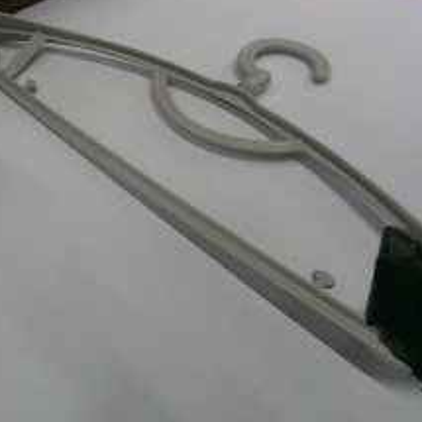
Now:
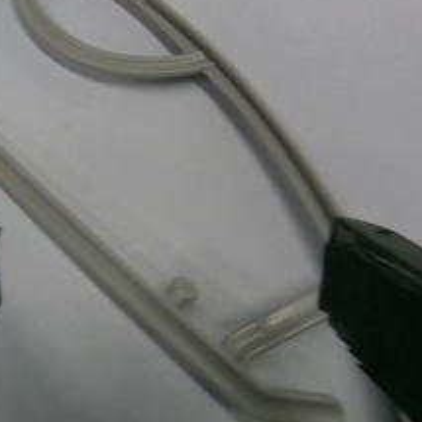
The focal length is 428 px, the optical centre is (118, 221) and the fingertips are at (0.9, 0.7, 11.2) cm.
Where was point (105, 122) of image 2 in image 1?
[234, 180]
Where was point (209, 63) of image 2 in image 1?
[307, 146]
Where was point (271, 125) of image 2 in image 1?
[362, 182]
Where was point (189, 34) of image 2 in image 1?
[288, 128]
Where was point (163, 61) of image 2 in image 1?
[274, 143]
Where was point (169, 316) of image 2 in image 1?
[318, 295]
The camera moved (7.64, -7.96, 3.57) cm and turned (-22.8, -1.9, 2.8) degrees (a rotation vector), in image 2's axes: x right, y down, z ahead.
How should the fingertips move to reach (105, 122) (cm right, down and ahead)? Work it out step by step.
Match in image 1: (234, 180)
Lens distortion: small
With the camera's turn undone = (234, 180) rotated by (22.8, 1.9, -2.8) degrees = (259, -18)
Shift in x = 259 - 105 = 154 px
Pixels from centre = 259 - 118 = 141 px
Depth = (focal length × move right - pixels from centre × move ahead) / shift = (428 × 7.64 - 141 × 3.57) / 154 = (3269.92 - 503.37) / 154 = 2766.55 / 154 = 18.0 cm
Right of the camera = (x - centre x) × depth / focal length = (105 - 118) × 18.0 / 428 = -0.5 cm
Down from the camera = (y - centre y) × depth / focal length = (122 - 221) × 18.0 / 428 = -4.2 cm
From the fingertips = (right, down, depth) - fingertips = (-0.5, -4.2, 18.0) - (0.9, 0.7, 11.2) = (-1.4, -4.9, 6.8) cm
Is that point where the fingertips would close? no
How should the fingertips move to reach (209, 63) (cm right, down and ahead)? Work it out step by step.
Match in image 1: (307, 146)
Lens distortion: small
With the camera's turn undone = (307, 146) rotated by (22.8, 1.9, -2.8) degrees = (351, -70)
Shift in x = 351 - 209 = 142 px
Pixels from centre = 351 - 118 = 233 px
Depth = (focal length × move right - pixels from centre × move ahead) / shift = (428 × 7.64 - 233 × 3.57) / 142 = (3269.92 - 831.81) / 142 = 2438.11 / 142 = 17.2 cm
Right of the camera = (x - centre x) × depth / focal length = (209 - 118) × 17.2 / 428 = 3.7 cm
Down from the camera = (y - centre y) × depth / focal length = (63 - 221) × 17.2 / 428 = -6.3 cm
From the fingertips = (right, down, depth) - fingertips = (3.7, -6.3, 17.2) - (0.9, 0.7, 11.2) = (2.8, -7.0, 6.0) cm
Is that point where the fingertips would close? no
